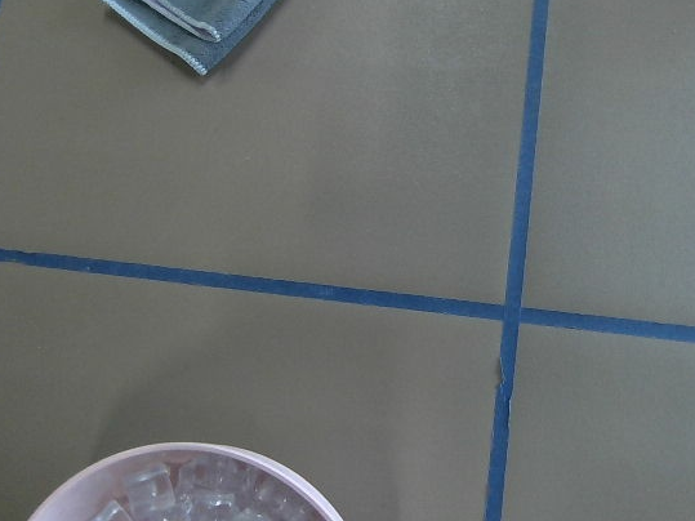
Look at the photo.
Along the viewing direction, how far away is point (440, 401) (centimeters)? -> 37.9
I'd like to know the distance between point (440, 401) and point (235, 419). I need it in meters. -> 0.134
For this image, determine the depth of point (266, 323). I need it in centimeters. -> 39.9
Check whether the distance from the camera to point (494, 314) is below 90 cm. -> Yes.
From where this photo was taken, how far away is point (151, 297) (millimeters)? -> 411
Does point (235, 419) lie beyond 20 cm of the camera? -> Yes.
